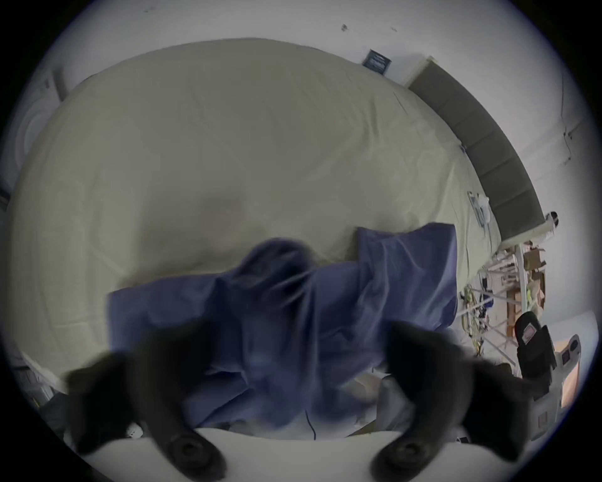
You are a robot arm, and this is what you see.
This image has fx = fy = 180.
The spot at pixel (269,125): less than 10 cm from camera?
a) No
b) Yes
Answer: a) No
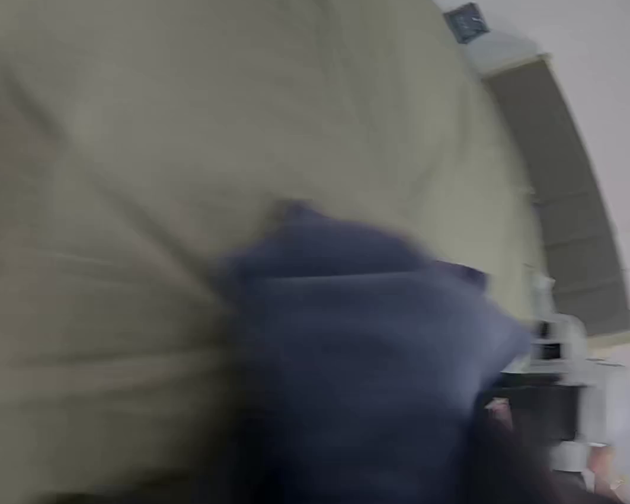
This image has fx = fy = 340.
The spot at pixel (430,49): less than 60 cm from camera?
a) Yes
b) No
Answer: a) Yes
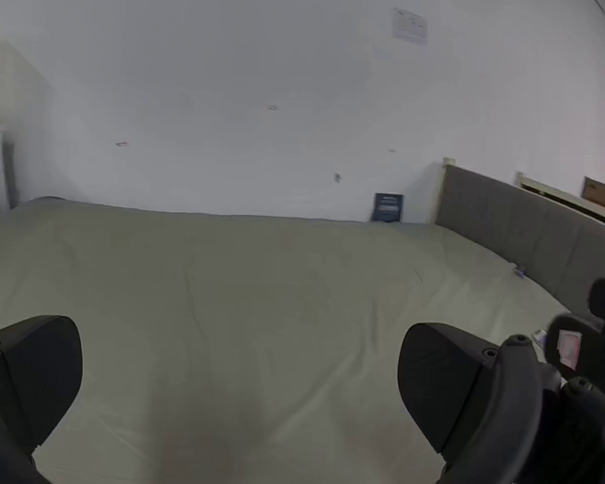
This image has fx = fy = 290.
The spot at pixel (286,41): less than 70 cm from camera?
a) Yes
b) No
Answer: b) No
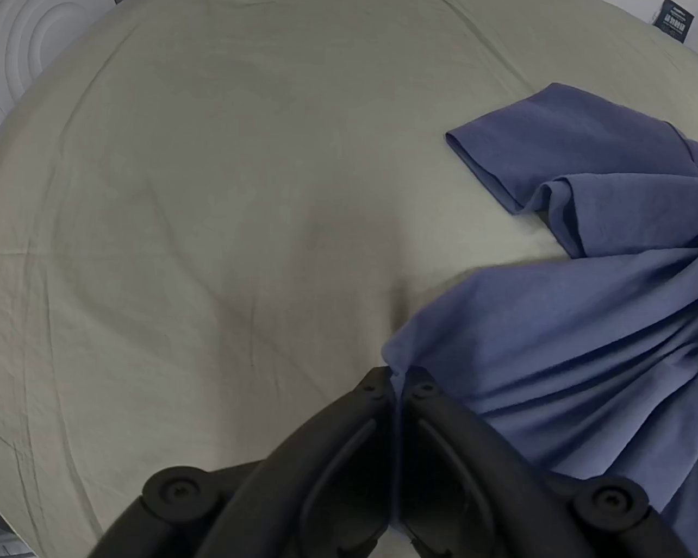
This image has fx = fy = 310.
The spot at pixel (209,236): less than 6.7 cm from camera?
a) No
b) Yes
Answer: a) No
